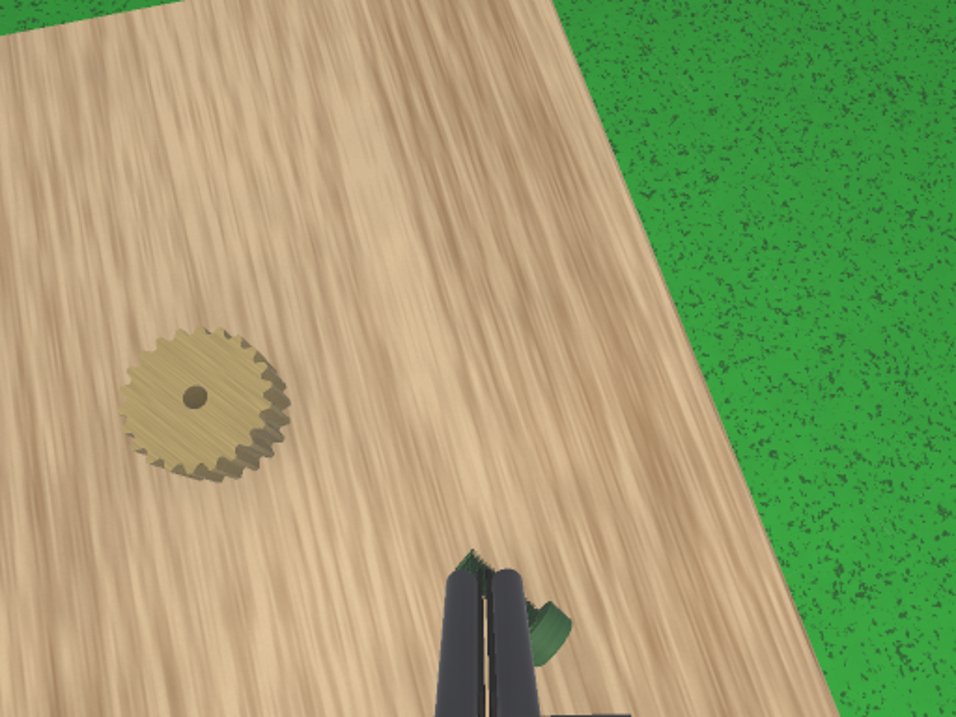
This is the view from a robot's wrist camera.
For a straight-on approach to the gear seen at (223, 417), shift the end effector 67 millimetres left and 28 millimetres up.
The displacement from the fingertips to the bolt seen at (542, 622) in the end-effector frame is 15 millimetres right, 22 millimetres down and 29 millimetres forward.
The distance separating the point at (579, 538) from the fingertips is 60 millimetres.
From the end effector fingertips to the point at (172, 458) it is 88 millimetres.
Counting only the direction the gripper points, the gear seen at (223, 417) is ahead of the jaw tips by 41 millimetres.
